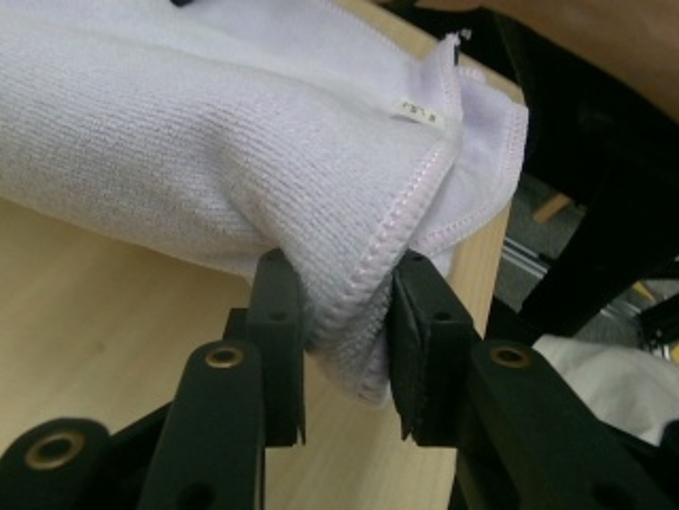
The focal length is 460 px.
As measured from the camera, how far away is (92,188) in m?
0.102

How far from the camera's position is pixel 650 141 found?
0.361m

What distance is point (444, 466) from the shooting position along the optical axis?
0.201 metres

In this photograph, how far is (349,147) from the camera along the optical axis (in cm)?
9.9

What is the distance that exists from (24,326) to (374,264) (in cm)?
15.1

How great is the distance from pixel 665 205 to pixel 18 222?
1.479 ft

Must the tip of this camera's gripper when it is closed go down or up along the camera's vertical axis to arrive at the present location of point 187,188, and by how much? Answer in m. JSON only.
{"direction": "up", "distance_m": 0.022}

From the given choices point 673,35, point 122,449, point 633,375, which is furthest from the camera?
point 633,375

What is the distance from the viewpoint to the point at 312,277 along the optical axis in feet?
0.308

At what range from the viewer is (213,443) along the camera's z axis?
0.053m

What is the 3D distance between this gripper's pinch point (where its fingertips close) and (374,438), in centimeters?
10.9

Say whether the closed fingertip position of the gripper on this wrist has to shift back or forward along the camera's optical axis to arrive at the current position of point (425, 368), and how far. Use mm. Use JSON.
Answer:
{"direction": "back", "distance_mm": 36}

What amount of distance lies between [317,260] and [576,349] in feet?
1.036

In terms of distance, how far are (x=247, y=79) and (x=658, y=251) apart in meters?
0.441

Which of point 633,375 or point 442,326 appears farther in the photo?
point 633,375

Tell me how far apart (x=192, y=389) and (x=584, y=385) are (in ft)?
1.051

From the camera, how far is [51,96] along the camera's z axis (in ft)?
0.308

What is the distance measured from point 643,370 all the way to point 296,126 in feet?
1.124

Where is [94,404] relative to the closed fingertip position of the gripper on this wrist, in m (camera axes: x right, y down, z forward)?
(-0.089, 0.048, 0.048)

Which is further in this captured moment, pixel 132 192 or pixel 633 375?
pixel 633 375

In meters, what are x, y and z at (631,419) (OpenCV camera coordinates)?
(0.181, 0.103, 0.303)

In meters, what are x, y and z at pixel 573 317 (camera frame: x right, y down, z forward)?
(0.237, 0.064, 0.490)

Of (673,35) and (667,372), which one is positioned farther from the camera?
(667,372)

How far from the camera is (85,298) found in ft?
0.598

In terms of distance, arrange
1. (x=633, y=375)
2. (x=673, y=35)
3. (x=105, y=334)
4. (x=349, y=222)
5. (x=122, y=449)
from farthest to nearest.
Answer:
1. (x=633, y=375)
2. (x=673, y=35)
3. (x=105, y=334)
4. (x=349, y=222)
5. (x=122, y=449)

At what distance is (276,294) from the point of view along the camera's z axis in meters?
0.086

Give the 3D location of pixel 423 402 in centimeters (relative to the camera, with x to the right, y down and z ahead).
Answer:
(1.4, 2.5, 7.9)
